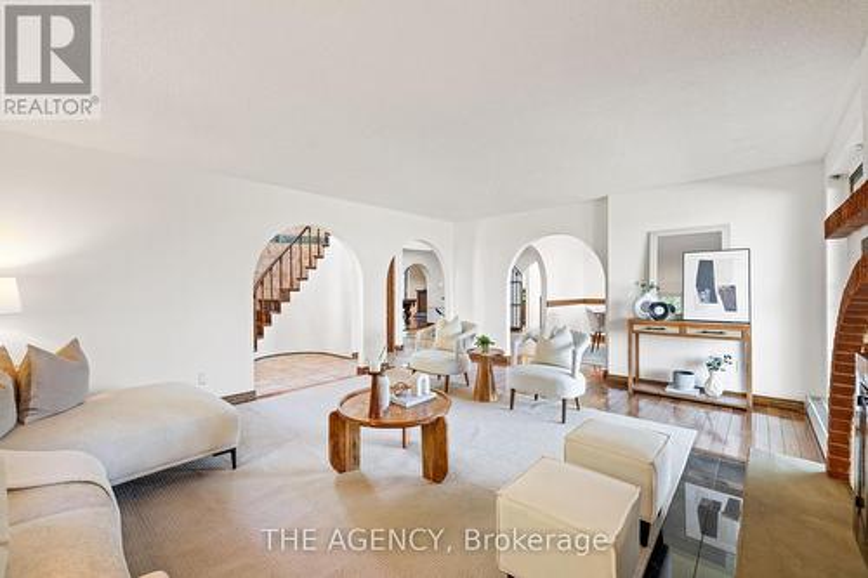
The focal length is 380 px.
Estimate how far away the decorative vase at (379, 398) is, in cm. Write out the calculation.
Opposite edges: (380, 371), (379, 419)
Physical size ≈ 33.7 cm
Size in pixels = sqrt((380 - 379)^2 + (419 - 371)^2) = 48 px
Distance = focal length * physical size / size in pixels = 380 * 33.7 / 48 = 266.8 cm
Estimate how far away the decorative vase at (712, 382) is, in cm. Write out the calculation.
Opposite edges: (714, 370), (714, 397)
Physical size ≈ 28.9 cm
Size in pixels = 397 - 370 = 27 px
Distance = focal length * physical size / size in pixels = 380 * 28.9 / 27 = 406.7 cm
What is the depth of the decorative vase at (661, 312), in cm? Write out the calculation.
Opposite edges: (647, 310), (676, 310)
Physical size ≈ 34.6 cm
Size in pixels = 676 - 647 = 29 px
Distance = focal length * physical size / size in pixels = 380 * 34.6 / 29 = 453.4 cm
